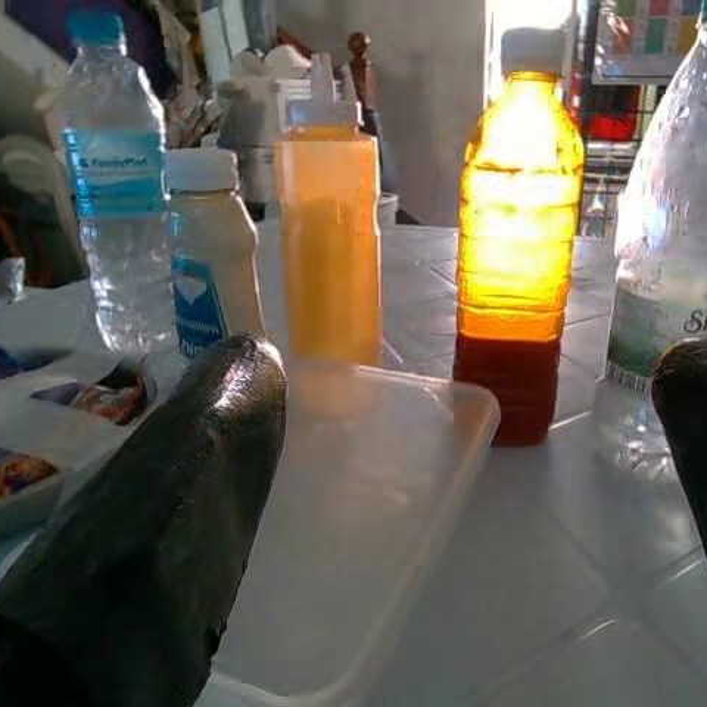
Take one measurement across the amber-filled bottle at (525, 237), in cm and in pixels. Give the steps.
Real size ≈ 5.8 cm
Edge pixels: (459, 231), (573, 242)
Size in the image = √((573 − 459)² + (242 − 231)²) = 115 px
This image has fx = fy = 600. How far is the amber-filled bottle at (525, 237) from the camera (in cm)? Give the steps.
Depth = focal length × real size / size in the image = 600 × 5.8 / 115 = 30.3 cm
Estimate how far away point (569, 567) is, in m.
0.236
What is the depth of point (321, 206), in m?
0.319
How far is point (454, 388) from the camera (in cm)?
33.9
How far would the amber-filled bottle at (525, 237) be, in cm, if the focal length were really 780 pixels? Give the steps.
Depth = focal length × real size / size in the image = 780 × 5.8 / 115 = 39.3 cm
